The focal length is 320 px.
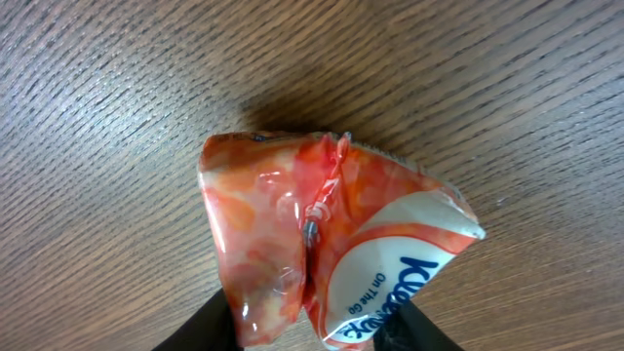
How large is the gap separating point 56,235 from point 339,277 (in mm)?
114

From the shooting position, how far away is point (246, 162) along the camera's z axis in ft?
0.229

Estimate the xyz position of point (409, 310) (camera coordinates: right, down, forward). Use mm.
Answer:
(23, 30, 70)

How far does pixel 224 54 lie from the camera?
8.4cm

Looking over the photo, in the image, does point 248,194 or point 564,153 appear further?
point 564,153

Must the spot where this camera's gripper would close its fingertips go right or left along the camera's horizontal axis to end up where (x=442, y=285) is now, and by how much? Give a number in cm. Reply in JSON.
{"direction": "right", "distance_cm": 5.4}

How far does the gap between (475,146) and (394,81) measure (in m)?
0.033

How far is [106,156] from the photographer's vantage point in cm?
10.1

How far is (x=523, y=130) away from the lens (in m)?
0.092

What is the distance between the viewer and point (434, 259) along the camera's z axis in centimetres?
6.6

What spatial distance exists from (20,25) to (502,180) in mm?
145

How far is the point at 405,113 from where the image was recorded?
3.57 inches

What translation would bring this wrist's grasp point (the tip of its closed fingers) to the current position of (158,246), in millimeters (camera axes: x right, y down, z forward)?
(-57, -8, 26)

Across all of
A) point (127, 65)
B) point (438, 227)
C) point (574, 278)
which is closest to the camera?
point (438, 227)

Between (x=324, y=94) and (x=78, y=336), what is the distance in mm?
168

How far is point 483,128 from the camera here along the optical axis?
0.092 m

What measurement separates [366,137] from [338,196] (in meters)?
0.030

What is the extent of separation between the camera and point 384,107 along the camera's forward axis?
90 mm

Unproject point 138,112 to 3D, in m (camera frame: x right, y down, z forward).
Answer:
(-0.050, -0.018, 0.093)

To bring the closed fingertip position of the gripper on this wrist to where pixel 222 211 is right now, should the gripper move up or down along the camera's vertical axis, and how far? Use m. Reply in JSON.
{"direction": "up", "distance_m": 0.027}

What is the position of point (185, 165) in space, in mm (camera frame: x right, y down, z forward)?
(-40, -3, 102)

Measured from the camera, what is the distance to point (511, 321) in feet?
0.449

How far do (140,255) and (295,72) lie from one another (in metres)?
0.094

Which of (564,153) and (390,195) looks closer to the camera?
(390,195)

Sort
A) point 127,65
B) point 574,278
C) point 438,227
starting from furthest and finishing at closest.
point 574,278, point 127,65, point 438,227

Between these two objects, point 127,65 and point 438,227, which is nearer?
point 438,227

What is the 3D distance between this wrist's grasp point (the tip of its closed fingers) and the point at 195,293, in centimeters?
6.4
